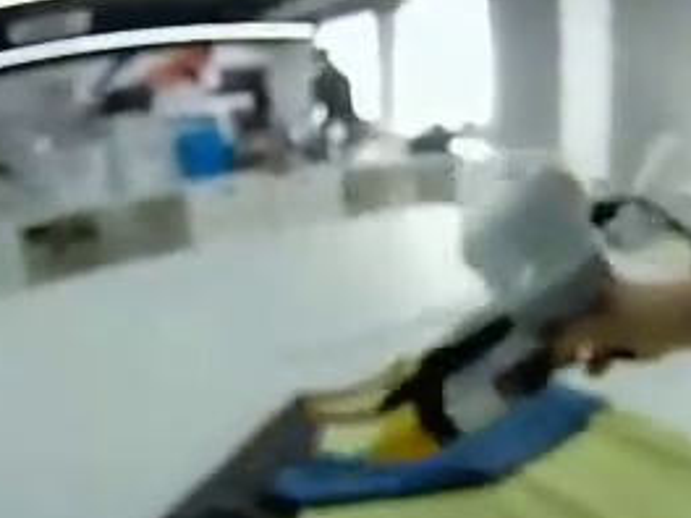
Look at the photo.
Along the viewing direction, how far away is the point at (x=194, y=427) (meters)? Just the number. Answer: 0.478
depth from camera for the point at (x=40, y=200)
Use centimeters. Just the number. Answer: 226.4
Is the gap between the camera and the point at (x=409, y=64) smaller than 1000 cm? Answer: Yep
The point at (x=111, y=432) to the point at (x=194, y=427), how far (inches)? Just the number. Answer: 3.3
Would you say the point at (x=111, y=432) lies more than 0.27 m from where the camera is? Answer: Yep
